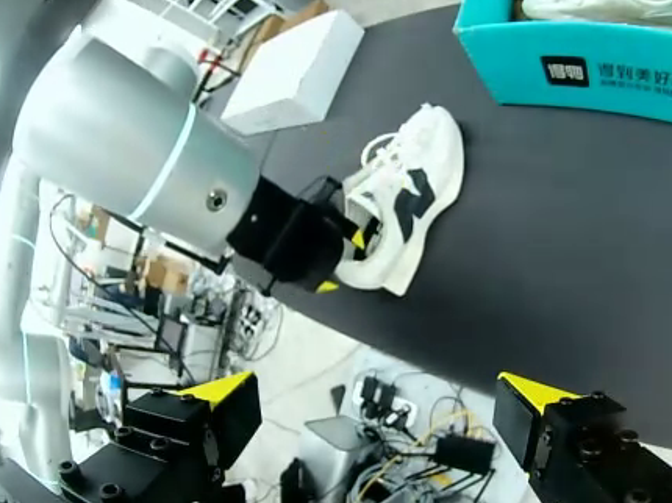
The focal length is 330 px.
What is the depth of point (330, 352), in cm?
151.6
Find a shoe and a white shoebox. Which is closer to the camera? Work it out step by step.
Shoe: at (410, 181), depth ~ 41.6 cm
White shoebox: at (288, 85), depth ~ 63.3 cm
Depths: 41.6 < 63.3
Closer: shoe
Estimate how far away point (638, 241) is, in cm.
29.8
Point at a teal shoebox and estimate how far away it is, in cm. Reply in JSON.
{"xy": [580, 74], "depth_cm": 29.9}
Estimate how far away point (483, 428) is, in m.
0.942
